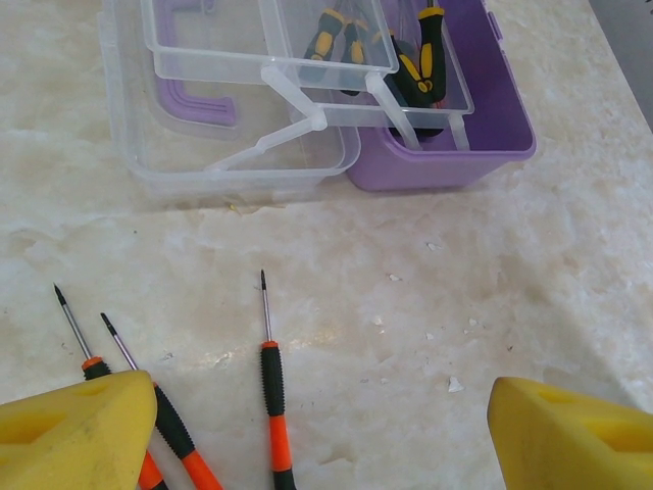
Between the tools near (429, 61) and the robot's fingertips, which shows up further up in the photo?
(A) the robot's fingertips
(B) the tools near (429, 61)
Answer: (B) the tools near (429, 61)
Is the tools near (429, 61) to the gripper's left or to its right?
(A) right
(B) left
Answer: (A) right
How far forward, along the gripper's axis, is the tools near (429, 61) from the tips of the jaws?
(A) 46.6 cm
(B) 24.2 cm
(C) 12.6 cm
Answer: (B) 24.2 cm
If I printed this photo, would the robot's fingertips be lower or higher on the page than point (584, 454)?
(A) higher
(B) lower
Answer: (A) higher
